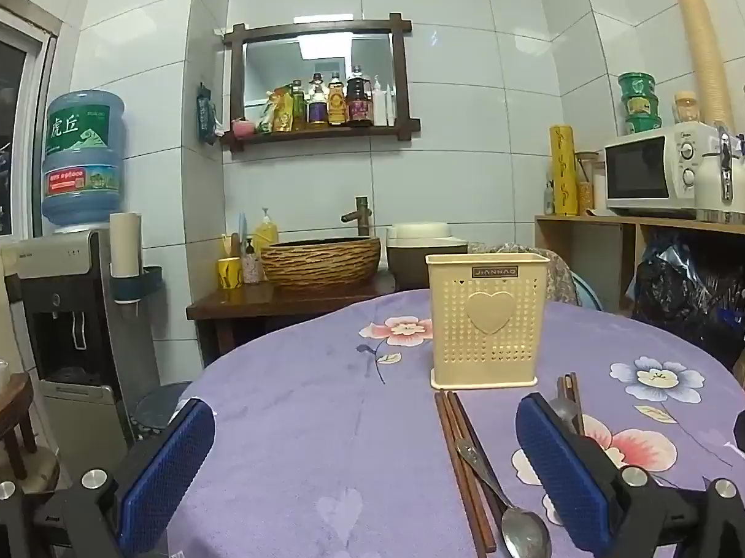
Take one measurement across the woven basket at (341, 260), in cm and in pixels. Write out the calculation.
True size ≈ 12.9 cm
Edges: (320, 240), (323, 286)
Size in pixels = √((323 - 320)² + (286 - 240)²) = 46 px
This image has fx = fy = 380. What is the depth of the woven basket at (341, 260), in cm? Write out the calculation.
Depth = focal length · true size / size in pixels = 380 · 12.9 / 46 = 106.6 cm
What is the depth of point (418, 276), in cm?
100.9
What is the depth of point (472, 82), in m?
1.364
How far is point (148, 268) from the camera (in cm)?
96.5
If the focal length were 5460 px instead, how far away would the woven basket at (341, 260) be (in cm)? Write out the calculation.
Depth = focal length · true size / size in pixels = 5460 · 12.9 / 46 = 1531.2 cm
